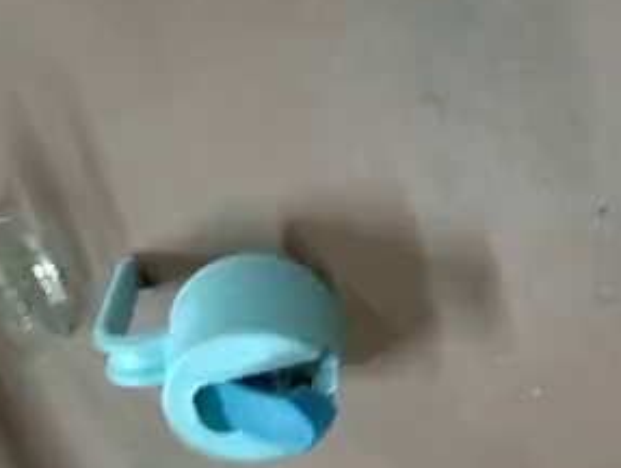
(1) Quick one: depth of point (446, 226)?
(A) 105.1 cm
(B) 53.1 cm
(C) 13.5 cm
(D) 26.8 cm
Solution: D
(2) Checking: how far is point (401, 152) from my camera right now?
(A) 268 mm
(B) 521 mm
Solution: A
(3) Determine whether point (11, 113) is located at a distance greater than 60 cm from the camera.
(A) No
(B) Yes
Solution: A
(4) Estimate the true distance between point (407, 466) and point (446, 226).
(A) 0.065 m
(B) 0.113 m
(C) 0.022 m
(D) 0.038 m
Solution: B
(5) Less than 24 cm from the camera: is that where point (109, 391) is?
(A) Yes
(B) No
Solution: B
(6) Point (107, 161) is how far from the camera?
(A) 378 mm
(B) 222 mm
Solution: A
